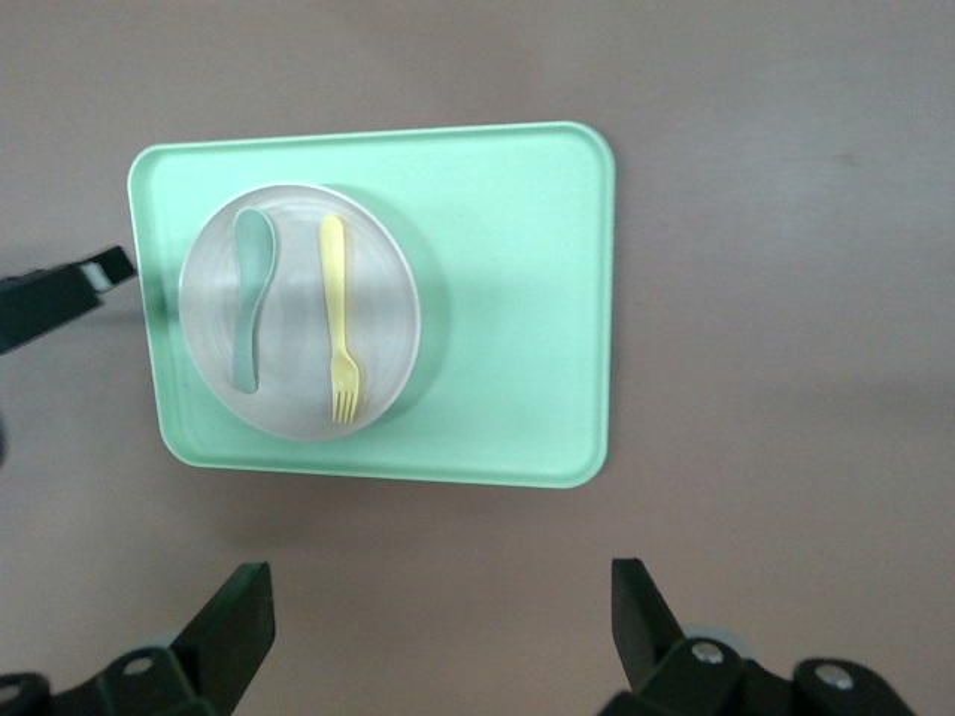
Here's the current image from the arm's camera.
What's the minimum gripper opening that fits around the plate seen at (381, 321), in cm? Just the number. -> 19.8
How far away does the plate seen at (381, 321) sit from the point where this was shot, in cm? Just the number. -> 44.9
